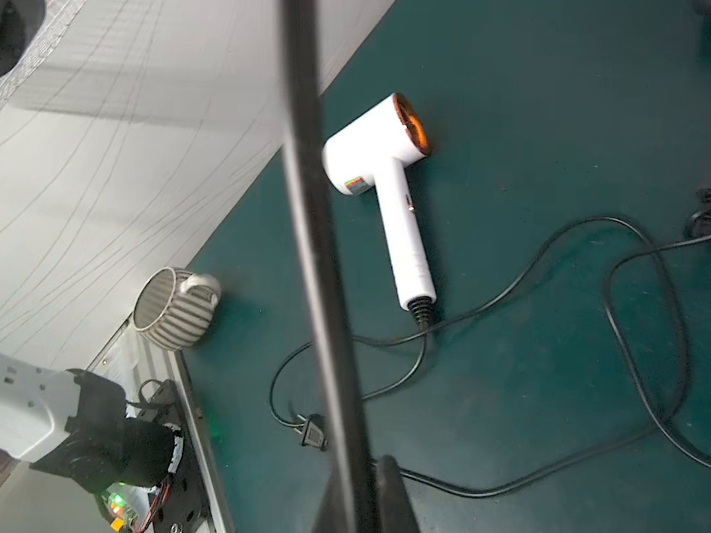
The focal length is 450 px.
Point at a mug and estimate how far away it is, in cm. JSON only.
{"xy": [178, 300], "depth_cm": 57.9}
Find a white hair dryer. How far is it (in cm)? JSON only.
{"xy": [367, 153], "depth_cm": 50.7}
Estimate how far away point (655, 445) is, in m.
0.287
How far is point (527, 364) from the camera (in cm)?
35.7
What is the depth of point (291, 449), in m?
0.451
